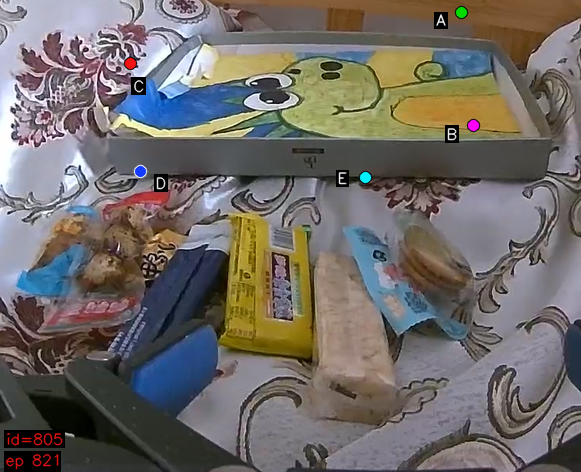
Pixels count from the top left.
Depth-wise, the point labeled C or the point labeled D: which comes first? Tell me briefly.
The point labeled D.

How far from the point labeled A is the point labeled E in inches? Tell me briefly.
roughly 13.1 inches

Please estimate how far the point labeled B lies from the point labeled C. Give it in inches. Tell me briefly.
My estimate is 13.5 inches.

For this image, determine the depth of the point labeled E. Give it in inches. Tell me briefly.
I'd estimate 15.8 inches.

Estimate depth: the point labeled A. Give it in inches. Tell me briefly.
Around 23.3 inches.

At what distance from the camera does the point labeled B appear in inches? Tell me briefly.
17.6 inches, roughly.

